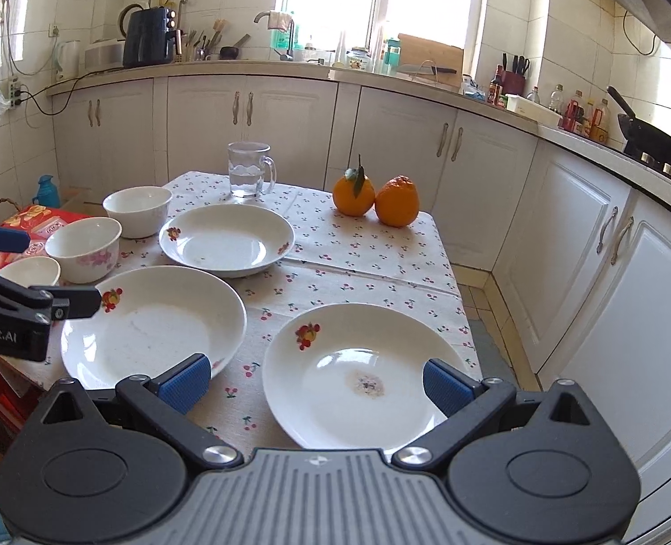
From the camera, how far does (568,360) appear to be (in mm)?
775

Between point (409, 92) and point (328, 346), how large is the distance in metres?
1.082

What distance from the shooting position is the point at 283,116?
1.191 m

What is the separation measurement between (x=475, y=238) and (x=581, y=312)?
67.6 centimetres

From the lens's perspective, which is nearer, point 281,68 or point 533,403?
point 533,403

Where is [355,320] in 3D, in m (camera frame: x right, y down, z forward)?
(0.020, 0.047, 0.324)

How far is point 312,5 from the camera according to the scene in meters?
1.350

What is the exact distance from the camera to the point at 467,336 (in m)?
0.367

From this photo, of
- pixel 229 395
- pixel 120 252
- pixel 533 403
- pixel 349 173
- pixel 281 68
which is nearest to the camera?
pixel 533 403

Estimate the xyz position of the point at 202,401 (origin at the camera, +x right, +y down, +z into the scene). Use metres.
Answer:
(-0.107, 0.104, 0.237)

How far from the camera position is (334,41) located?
1429mm

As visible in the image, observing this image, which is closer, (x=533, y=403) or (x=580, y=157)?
(x=533, y=403)

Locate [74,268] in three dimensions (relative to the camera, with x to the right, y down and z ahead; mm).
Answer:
(-293, -8, 288)

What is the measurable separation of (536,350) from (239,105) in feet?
4.694

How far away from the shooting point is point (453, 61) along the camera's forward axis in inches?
52.76

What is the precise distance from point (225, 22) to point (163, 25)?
1.377 ft

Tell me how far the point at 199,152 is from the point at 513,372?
1554mm

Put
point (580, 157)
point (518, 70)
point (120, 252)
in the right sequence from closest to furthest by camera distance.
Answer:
point (120, 252)
point (580, 157)
point (518, 70)

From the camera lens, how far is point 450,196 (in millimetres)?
1287

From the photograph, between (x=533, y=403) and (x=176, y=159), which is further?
(x=176, y=159)

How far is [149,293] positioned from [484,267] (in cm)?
144.1

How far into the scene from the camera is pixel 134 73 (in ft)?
3.489

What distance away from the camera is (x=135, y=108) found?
3.878 ft
